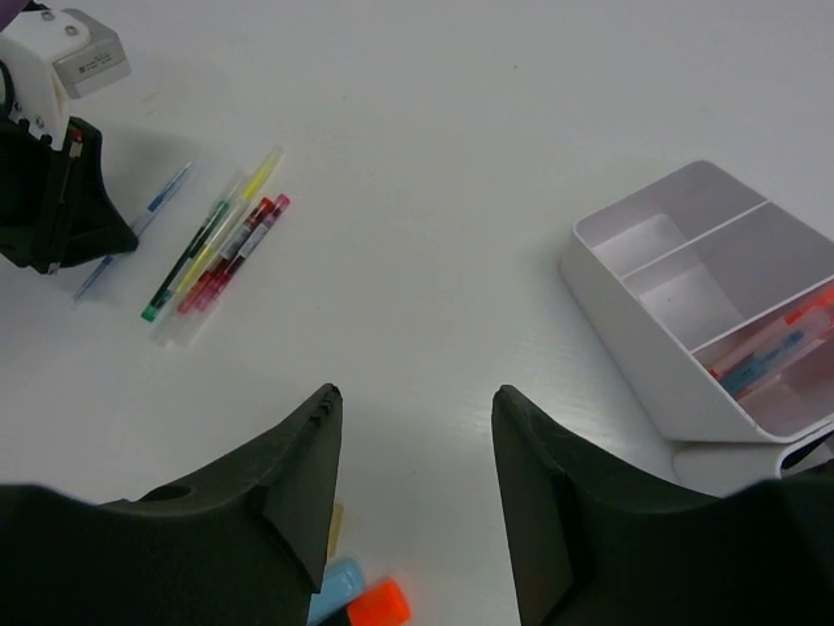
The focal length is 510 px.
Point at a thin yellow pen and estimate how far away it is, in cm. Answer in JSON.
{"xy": [265, 170], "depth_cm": 41.6}
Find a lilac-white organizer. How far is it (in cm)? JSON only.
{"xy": [725, 274], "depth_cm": 33.2}
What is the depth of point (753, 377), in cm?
26.9
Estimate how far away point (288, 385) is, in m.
0.37
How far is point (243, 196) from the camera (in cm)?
41.3
